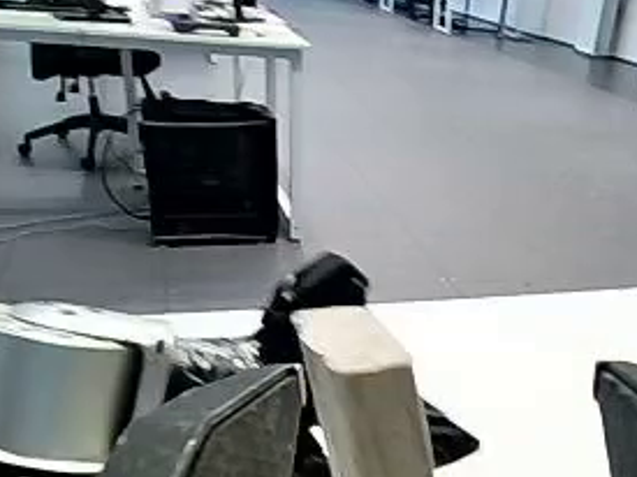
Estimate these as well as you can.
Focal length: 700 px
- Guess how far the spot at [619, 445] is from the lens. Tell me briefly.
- That's 0.084 meters.
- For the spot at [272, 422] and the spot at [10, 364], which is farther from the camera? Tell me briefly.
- That's the spot at [10, 364].
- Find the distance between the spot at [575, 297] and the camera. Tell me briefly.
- About 0.731 meters from the camera.
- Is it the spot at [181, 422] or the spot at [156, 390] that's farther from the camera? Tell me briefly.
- The farther one is the spot at [156, 390].
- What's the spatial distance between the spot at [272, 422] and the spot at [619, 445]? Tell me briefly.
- It's about 0.045 meters.
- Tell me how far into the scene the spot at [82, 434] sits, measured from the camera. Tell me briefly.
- That's 0.287 meters.
